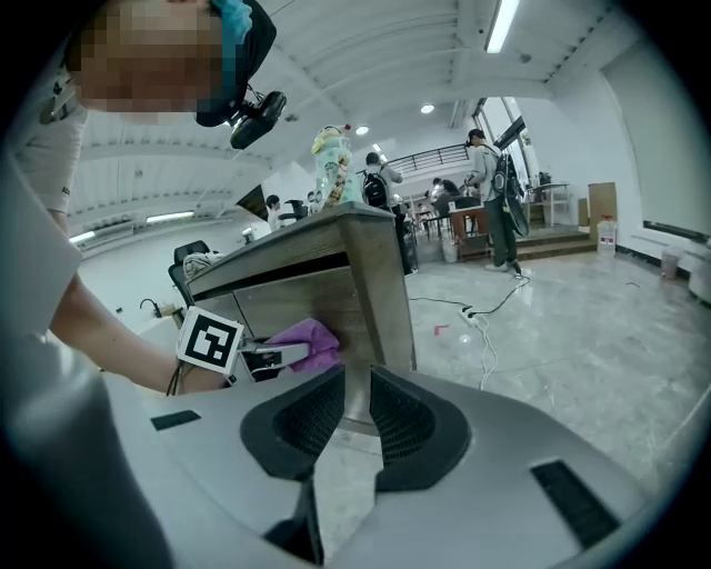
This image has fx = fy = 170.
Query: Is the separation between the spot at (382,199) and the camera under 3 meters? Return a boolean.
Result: true
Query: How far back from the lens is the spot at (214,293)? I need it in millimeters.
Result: 460 millimeters
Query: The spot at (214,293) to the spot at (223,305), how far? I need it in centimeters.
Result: 6.1 centimeters
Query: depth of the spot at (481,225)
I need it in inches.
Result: 80.7 inches
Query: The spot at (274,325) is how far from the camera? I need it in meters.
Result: 0.380 meters
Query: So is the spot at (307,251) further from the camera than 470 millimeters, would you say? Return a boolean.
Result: false
